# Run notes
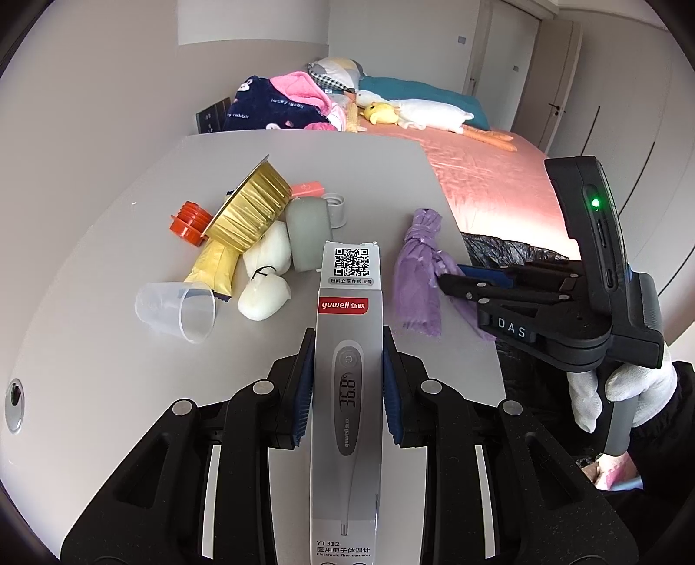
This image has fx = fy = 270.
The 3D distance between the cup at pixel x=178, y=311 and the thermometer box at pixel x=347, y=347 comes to 125 millimeters.
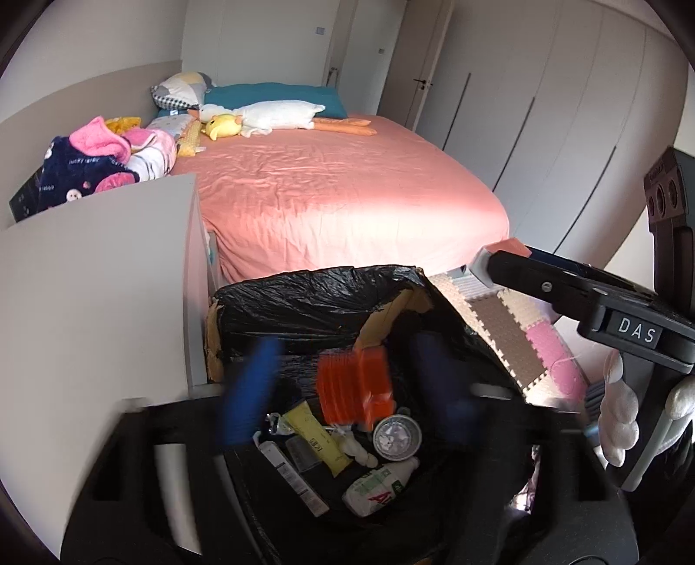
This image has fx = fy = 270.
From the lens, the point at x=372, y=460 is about 352 millimeters away.
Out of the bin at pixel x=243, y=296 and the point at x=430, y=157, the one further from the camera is the point at x=430, y=157.
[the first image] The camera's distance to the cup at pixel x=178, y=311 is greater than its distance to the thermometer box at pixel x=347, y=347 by 53 millimeters.
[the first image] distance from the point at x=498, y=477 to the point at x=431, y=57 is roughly 3248 millimeters
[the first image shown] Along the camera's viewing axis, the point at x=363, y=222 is 272 millimeters out.
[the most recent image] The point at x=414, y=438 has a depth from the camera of 383 millimeters.
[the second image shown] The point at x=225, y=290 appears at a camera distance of 318 millimeters.
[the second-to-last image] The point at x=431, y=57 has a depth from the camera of 2045 millimeters.
